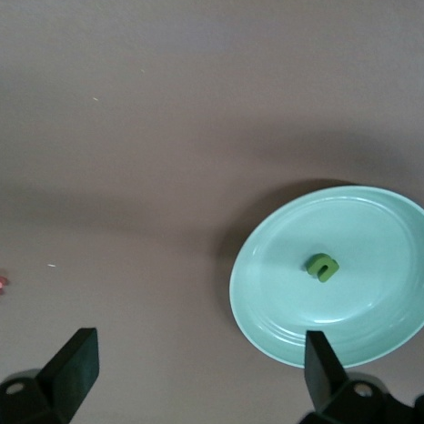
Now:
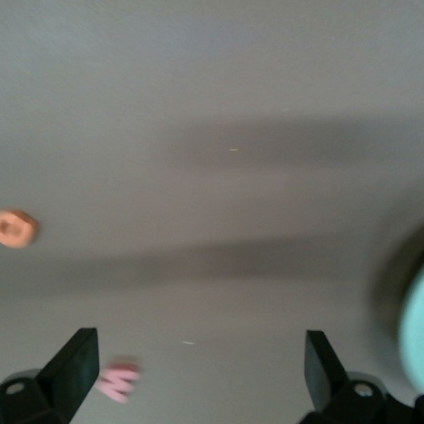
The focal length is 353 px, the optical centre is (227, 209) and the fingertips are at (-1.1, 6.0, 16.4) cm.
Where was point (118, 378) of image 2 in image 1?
out of view
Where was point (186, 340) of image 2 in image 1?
[51, 263]
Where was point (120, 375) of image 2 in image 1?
out of view
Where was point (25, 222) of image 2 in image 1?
out of view
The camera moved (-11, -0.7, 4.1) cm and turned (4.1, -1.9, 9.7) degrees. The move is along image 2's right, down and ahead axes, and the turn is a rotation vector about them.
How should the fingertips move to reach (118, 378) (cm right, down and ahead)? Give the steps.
Match in image 1: out of view, so can't triangulate
Estimated depth: about 29.2 cm
Right of the camera: about -9.2 cm
Down from the camera: about 14.1 cm
From the fingertips = (right, down, depth) - fingertips = (-9.2, 14.1, 29.2) - (-1.1, 6.0, 16.4) = (-8.1, 8.1, 12.8) cm
Would the fingertips close on that exact spot? no
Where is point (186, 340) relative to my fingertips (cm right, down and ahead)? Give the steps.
Match in image 1: (51, 263)
Lens distortion: small
Corrected for the turn = (51, 263) rotated by (-4.1, 1.9, -9.7) degrees = (76, 316)
Disparity in x = 76 - 186 = -110 px
Pixels from centre = 76 - 227 = -151 px
Depth = (focal length * move right - pixels from centre * move ahead) / disparity = (353 * (-11) - (-151) * 4.1) / (-110) = (-3883 - (-619.1)) / (-110) = -3263.9 / (-110) = 29.7 cm
Right of the camera = (x - centre x) * depth / focal length = (186 - 227) * 29.7 / 353 = -3.4 cm
Down from the camera = (y - centre y) * depth / focal length = (340 - 209) * 29.7 / 353 = 11.0 cm
From the fingertips = (right, down, depth) - fingertips = (-3.4, 11.0, 29.7) - (-1.1, 6.0, 16.4) = (-2.3, 5.0, 13.3) cm
Would the fingertips close on that exact spot? no
